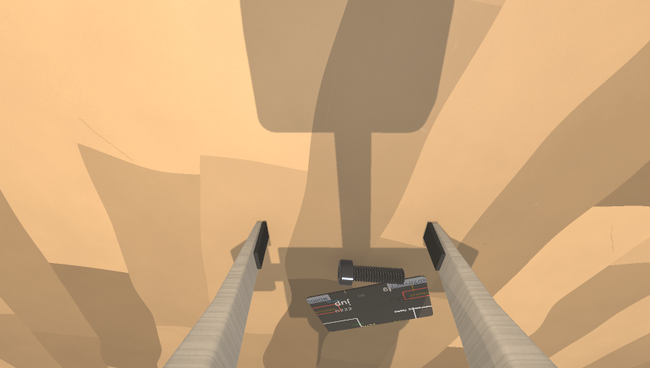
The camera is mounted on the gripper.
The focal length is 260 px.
Let me know the depth of the bolt near (368, 274).

~15.9 centimeters

Let me know the depth of the card near (373, 304).

~19.6 centimeters

Let me know the depth of the point at (102, 294).

~19.2 centimeters

Let me know the depth of the point at (195, 5).

~8.9 centimeters

